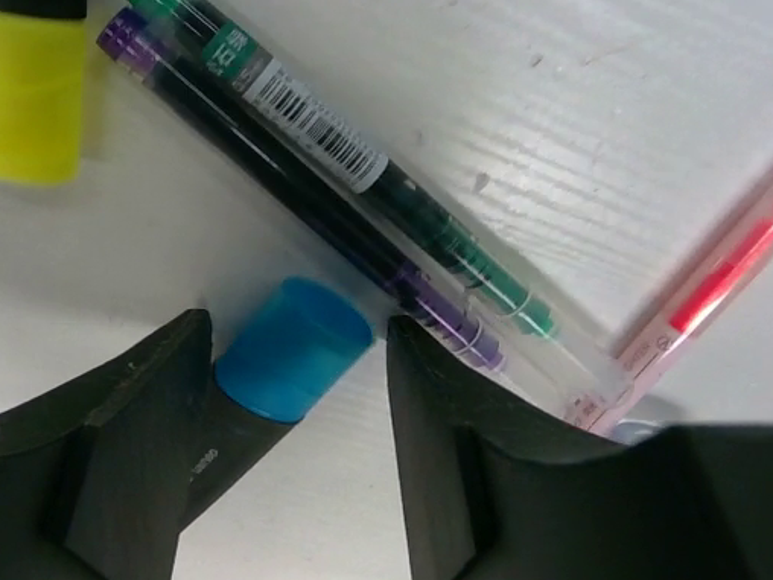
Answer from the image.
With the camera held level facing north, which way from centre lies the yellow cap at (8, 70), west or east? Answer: west
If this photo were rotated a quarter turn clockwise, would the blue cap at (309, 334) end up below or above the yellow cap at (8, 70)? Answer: below
